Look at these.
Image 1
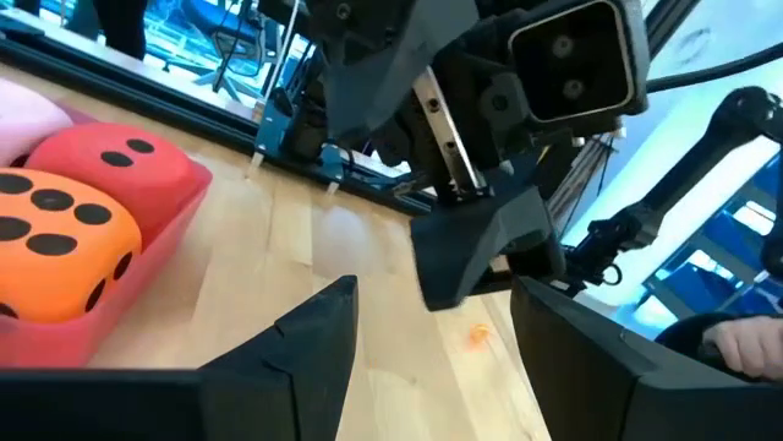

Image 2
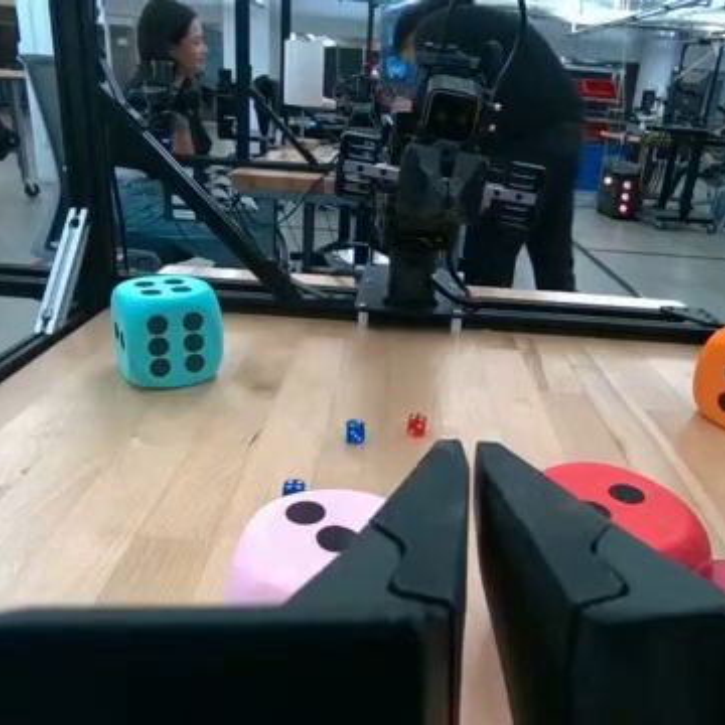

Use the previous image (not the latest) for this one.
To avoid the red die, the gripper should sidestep right.
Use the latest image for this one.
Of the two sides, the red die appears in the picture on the right.
